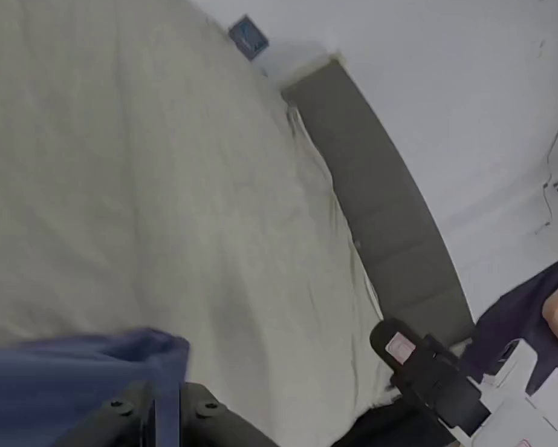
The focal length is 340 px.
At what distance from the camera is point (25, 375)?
0.133 m

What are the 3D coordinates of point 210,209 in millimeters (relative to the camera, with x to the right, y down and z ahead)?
(-84, -18, 421)

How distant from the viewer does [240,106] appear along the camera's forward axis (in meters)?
0.758

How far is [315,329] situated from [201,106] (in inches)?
17.23

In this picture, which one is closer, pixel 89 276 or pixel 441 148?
pixel 89 276

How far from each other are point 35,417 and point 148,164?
0.881 feet

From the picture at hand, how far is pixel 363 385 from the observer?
2.494 ft

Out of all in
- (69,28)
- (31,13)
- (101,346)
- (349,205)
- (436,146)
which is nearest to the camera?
(101,346)

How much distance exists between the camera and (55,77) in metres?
0.254

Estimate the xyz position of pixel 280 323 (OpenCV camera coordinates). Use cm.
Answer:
(0.6, 14.1, 47.7)

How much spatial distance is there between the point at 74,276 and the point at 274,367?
0.968 feet

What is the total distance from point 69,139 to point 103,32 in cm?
22.5

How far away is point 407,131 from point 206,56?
1.805 metres

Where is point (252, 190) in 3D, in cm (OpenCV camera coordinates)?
(-4.4, -5.6, 58.0)

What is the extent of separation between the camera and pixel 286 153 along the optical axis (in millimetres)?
928

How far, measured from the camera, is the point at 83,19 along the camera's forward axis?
1.107ft

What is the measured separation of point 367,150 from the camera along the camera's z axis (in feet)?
3.934

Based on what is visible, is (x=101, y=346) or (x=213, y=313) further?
(x=213, y=313)

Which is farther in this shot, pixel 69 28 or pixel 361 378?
pixel 361 378

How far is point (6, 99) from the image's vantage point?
195mm

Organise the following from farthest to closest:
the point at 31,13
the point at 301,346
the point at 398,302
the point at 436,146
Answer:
the point at 436,146 > the point at 398,302 > the point at 301,346 > the point at 31,13

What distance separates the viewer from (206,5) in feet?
3.383

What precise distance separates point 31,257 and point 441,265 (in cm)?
107.5
